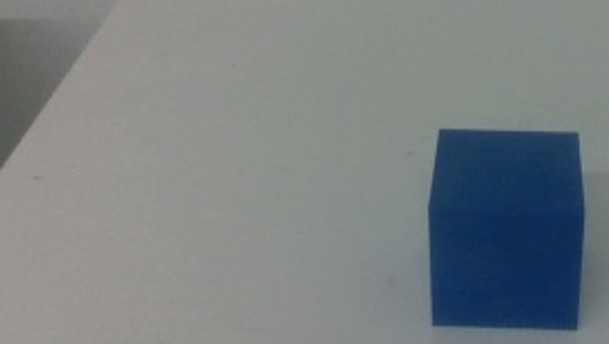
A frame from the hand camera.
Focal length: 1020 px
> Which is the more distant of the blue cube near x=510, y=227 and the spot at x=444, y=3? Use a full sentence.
Seen from the camera, of the blue cube near x=510, y=227 and the spot at x=444, y=3 the further one is the spot at x=444, y=3.
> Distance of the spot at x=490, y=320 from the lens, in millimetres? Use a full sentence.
Seen from the camera, the spot at x=490, y=320 lies at a depth of 349 millimetres.
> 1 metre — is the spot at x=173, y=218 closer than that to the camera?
yep
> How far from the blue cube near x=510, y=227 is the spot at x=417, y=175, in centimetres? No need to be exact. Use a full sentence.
The segment joining the spot at x=417, y=175 and the blue cube near x=510, y=227 has a length of 12 centimetres.
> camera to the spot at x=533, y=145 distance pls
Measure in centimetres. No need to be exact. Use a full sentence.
The spot at x=533, y=145 appears at a camera distance of 35 centimetres.
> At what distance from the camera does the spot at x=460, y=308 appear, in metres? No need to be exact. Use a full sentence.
The spot at x=460, y=308 appears at a camera distance of 0.35 metres.
